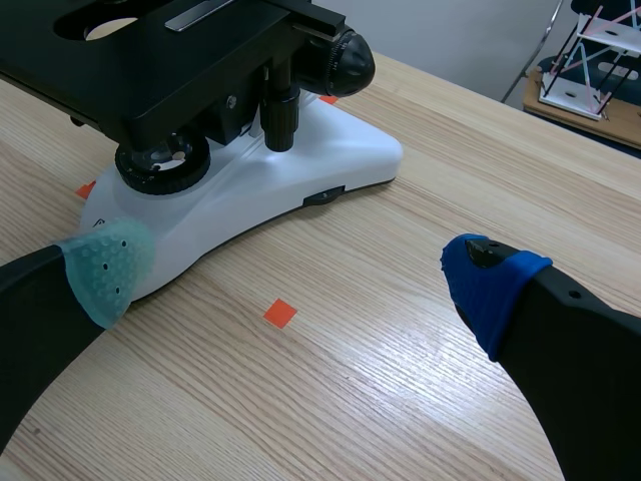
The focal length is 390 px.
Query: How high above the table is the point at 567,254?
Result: It's 0.000 metres up.
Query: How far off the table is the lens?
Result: It's 0.288 metres up.
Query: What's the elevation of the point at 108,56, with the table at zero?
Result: It's 0.185 metres up.
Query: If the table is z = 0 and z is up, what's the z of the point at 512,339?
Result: It's 0.202 metres up.
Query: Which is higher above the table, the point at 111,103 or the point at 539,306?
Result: It's the point at 539,306.
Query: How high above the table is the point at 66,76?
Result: Its height is 0.184 metres.
